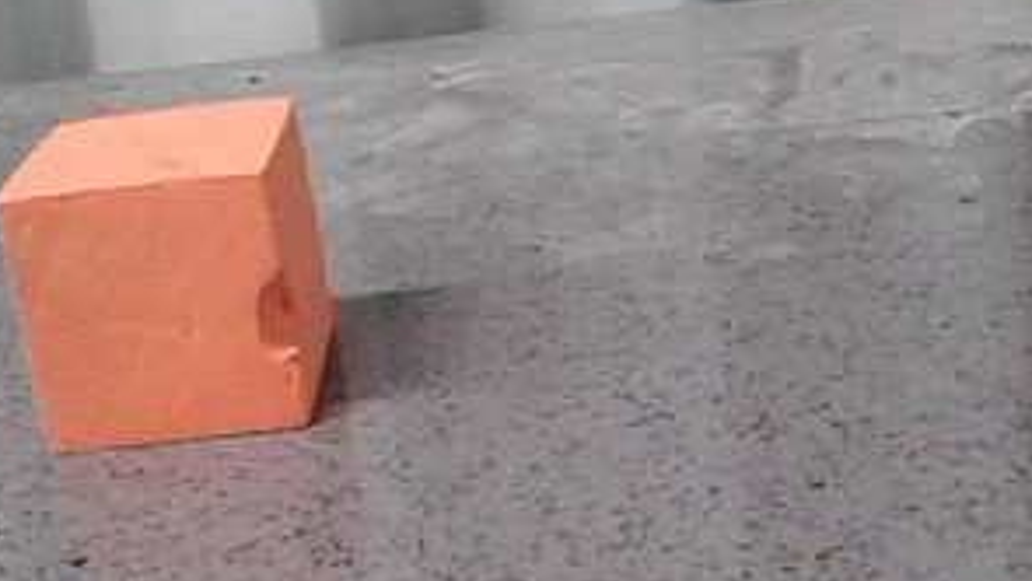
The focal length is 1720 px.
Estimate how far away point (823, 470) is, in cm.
34.7
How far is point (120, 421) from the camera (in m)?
0.39
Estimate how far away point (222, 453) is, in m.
0.39
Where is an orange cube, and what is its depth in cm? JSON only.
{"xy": [166, 274], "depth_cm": 37.7}
